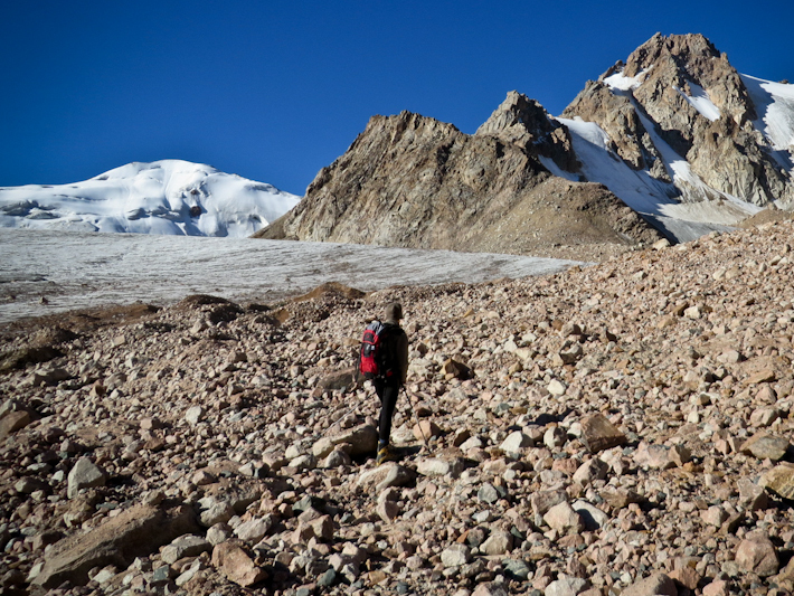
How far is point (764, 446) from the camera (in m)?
4.238
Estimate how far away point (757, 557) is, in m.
3.225
